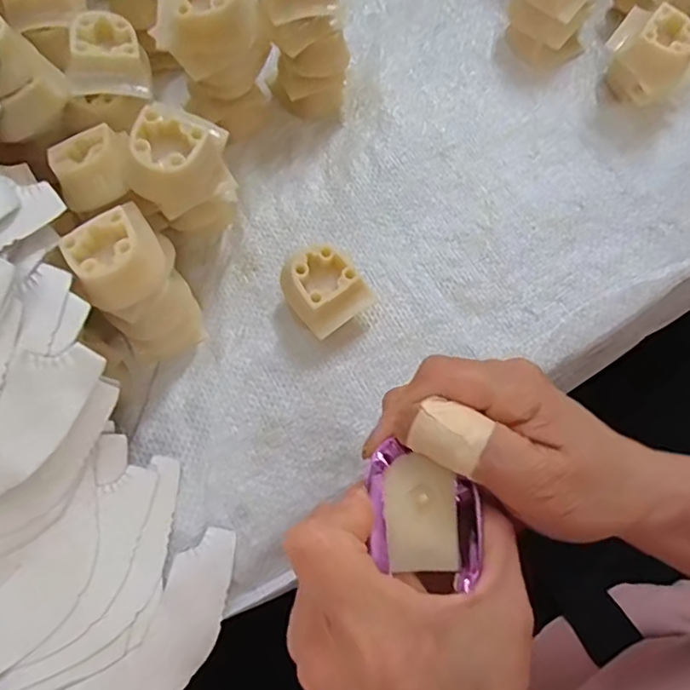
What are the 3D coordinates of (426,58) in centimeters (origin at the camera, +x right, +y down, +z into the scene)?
(5.3, -18.8, 35.0)

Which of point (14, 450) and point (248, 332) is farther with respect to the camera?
point (248, 332)

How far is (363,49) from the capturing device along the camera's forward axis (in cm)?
35.1

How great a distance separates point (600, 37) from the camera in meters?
0.35

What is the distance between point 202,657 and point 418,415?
165 millimetres

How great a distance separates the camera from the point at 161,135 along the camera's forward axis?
0.789 feet

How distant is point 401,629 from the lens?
0.15 metres

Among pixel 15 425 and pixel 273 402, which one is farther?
pixel 273 402

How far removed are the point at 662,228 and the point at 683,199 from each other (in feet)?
0.08

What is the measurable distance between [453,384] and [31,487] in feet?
0.61

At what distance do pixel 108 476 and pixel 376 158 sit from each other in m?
0.23

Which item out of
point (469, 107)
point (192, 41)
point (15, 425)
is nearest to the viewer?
point (15, 425)

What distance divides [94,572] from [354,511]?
0.14 m

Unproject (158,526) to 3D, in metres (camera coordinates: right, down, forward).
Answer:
(-0.089, 0.086, 0.253)

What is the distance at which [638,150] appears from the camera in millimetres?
326

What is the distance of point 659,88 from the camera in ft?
1.01

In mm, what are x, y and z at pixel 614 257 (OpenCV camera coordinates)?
(155, -50, 307)

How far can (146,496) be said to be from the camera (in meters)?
0.25

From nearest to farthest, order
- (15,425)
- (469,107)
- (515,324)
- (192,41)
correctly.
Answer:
(15,425)
(192,41)
(515,324)
(469,107)

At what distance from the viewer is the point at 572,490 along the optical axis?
18.3cm

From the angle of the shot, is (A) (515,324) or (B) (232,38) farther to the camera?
(A) (515,324)

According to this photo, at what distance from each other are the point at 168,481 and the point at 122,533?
0.03m

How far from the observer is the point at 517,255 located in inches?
12.07
